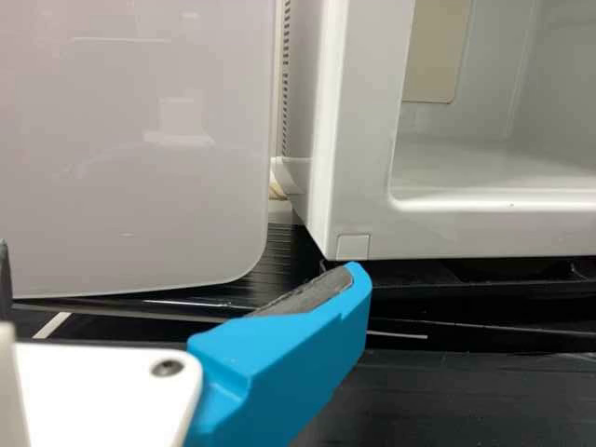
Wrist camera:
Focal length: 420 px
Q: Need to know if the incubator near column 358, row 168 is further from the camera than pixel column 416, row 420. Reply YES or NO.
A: YES
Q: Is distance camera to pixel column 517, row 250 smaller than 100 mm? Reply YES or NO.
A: NO
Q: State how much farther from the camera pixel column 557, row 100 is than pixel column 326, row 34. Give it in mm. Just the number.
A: 220
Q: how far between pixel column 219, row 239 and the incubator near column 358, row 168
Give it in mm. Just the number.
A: 98
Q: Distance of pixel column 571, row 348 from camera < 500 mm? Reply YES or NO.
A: YES
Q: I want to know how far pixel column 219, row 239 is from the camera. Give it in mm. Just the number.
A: 267
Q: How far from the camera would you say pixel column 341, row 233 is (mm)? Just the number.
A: 252
